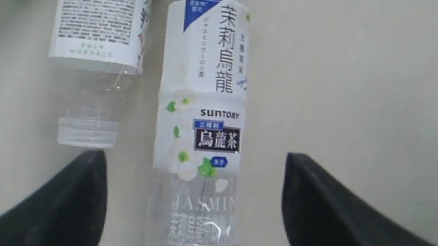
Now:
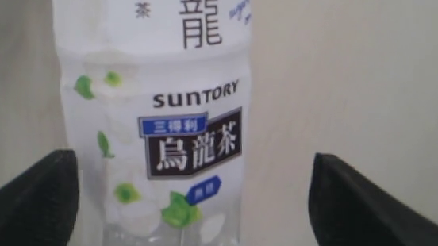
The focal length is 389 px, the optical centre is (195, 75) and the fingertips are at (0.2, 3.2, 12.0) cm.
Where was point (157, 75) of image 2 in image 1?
[203, 101]
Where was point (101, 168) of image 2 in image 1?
[173, 143]
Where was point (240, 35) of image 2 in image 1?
[241, 93]
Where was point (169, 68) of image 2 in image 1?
[209, 98]
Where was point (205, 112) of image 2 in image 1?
[222, 120]
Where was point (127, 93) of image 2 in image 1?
[190, 107]
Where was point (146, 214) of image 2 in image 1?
[190, 168]
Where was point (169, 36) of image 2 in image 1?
[210, 85]
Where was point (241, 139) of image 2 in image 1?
[239, 145]
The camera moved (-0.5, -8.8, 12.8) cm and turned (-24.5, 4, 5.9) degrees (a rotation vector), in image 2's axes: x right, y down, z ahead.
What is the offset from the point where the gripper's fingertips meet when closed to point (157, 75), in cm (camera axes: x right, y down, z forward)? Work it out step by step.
In image 1: (203, 101)
Lens distortion: small
Corrected for the turn = (203, 101) rotated by (24.5, -4, -5.9) degrees = (169, -71)
Parallax in y = -71 - 75 = -146 px
Pixels from centre = -71 - 75 = -146 px
Depth = (focal length × move down - pixels from centre × move ahead) / parallax = (389 × (-8.8) - (-146) × 12.8) / (-146) = (-3423.2 - (-1868.8)) / (-146) = -1554.4 / (-146) = 10.6 cm
Right of the camera = (x - centre x) × depth / focal length = (157 - 195) × 10.6 / 389 = -1.0 cm
Down from the camera = (y - centre y) × depth / focal length = (75 - 75) × 10.6 / 389 = 0.0 cm
Offset = (right, down, depth) - fingertips = (-1.0, 0.0, 10.6) - (0.2, 3.2, 12.0) = (-1.2, -3.2, -1.4) cm
Would the fingertips close on that exact spot? no
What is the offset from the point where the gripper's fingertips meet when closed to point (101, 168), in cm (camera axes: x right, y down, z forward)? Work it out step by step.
In image 1: (173, 143)
Lens distortion: small
Corrected for the turn = (173, 143) rotated by (24.5, -4, -5.9) degrees = (143, -23)
Parallax in y = -23 - 168 = -191 px
Pixels from centre = -23 - 75 = -98 px
Depth = (focal length × move down - pixels from centre × move ahead) / parallax = (389 × (-8.8) - (-98) × 12.8) / (-191) = (-3423.2 - (-1254.4)) / (-191) = -2168.8 / (-191) = 11.4 cm
Right of the camera = (x - centre x) × depth / focal length = (101 - 195) × 11.4 / 389 = -2.8 cm
Down from the camera = (y - centre y) × depth / focal length = (168 - 75) × 11.4 / 389 = 2.7 cm
Offset = (right, down, depth) - fingertips = (-2.8, 2.7, 11.4) - (0.2, 3.2, 12.0) = (-3.0, -0.5, -0.6) cm
Would the fingertips close on that exact spot? maybe
